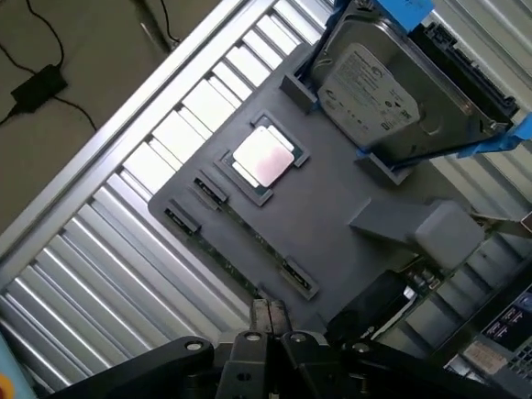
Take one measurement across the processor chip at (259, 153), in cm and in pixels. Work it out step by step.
True span ≈ 4.3 cm
Edges: (245, 139), (281, 175)
Apparent span = √((281 − 245)² + (175 − 139)²) = 51 px
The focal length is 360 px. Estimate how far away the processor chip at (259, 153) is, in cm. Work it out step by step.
Distance = focal length × true span / apparent span = 360 × 4.3 / 51 = 30.4 cm
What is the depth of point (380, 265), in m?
0.325
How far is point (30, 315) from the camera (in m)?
0.339
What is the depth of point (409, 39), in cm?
17.2
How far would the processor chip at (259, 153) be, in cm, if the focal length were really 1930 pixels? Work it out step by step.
Distance = focal length × true span / apparent span = 1930 × 4.3 / 51 = 162.7 cm
